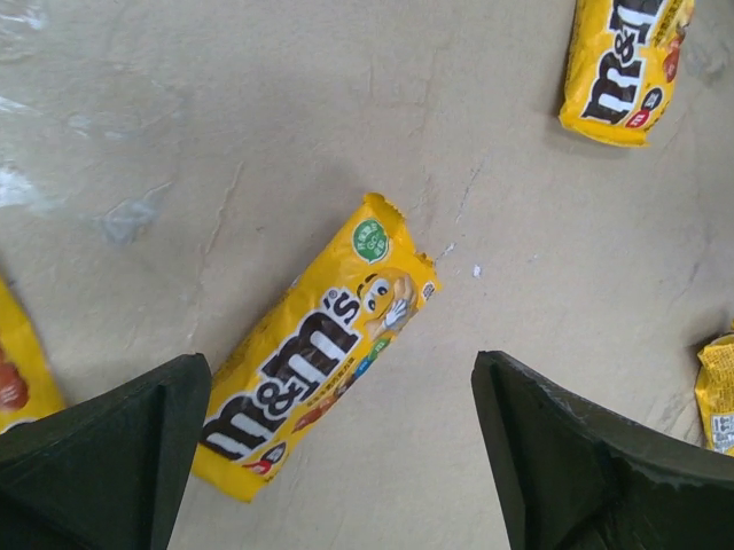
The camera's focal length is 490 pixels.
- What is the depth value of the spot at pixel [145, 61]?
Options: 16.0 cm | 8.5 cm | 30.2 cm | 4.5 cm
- 16.0 cm
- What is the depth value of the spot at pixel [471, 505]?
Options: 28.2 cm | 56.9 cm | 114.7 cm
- 28.2 cm
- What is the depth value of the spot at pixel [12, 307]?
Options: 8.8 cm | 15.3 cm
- 15.3 cm
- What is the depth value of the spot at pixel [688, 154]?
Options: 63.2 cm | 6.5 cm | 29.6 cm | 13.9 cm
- 29.6 cm
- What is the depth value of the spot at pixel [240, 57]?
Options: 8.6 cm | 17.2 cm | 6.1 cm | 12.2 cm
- 17.2 cm
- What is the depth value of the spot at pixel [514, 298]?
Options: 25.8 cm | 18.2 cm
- 25.8 cm
